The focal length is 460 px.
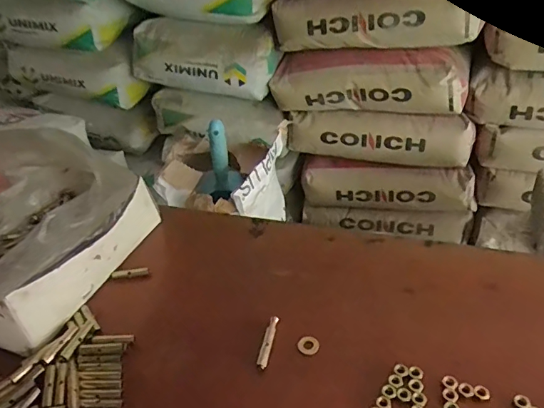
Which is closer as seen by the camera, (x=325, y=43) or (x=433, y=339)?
(x=433, y=339)

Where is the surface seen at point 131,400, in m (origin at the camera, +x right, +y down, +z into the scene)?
(-0.105, 0.147, 0.344)

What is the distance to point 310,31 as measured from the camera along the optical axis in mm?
956

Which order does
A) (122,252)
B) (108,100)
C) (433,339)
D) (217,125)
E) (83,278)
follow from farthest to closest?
(108,100) → (217,125) → (122,252) → (83,278) → (433,339)

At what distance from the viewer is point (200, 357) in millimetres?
373

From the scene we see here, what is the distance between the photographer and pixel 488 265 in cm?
41.8

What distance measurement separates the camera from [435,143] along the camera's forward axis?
0.98 m

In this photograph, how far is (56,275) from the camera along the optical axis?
37.2cm

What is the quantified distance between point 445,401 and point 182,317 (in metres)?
0.22

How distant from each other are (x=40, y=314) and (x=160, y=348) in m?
0.10

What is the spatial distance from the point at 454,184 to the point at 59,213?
892mm

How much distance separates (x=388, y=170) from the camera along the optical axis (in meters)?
1.05

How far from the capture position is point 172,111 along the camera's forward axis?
1.12 metres

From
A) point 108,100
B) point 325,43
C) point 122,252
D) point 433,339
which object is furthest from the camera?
point 108,100

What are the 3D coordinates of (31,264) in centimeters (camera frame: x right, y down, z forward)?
(-18.0, 4.6, 34.4)

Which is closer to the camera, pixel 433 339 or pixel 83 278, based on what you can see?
pixel 433 339

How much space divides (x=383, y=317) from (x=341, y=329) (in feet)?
0.12

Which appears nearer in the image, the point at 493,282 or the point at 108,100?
the point at 493,282

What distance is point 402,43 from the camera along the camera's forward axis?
89.0cm

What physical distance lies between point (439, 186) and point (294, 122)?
36.2cm

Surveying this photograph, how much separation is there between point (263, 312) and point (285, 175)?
0.78 metres

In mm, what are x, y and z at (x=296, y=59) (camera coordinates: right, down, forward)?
(54, -321, 1019)

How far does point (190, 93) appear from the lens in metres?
1.09
